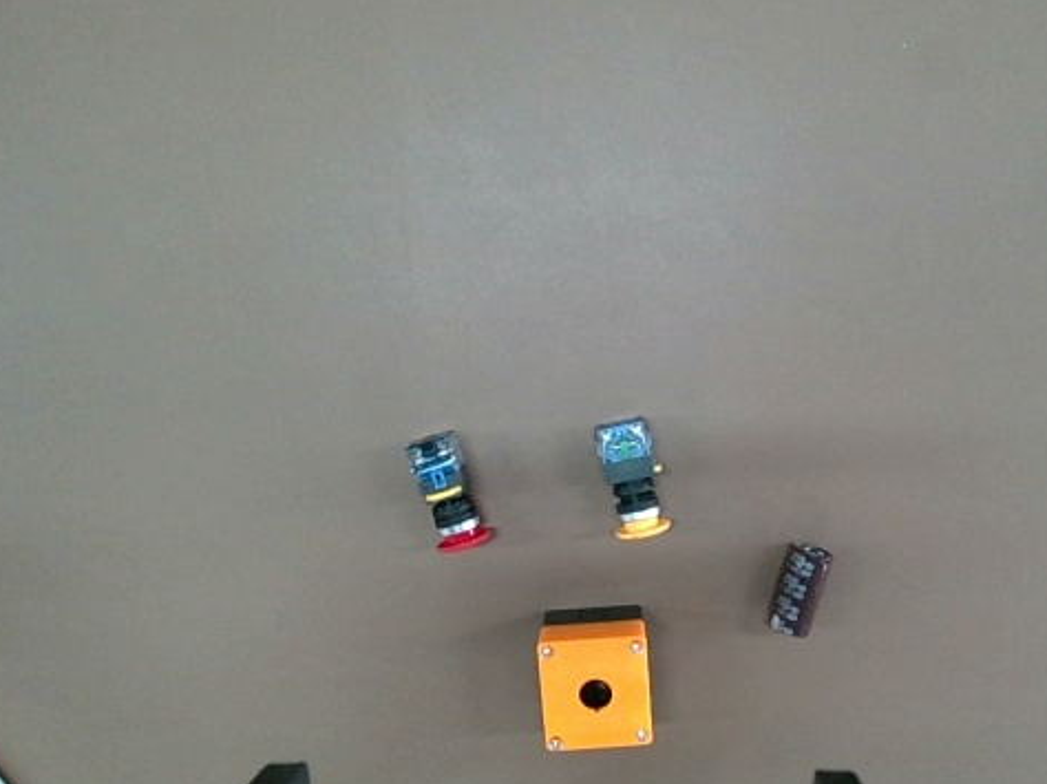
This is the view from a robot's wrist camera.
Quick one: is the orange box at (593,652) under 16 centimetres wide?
yes
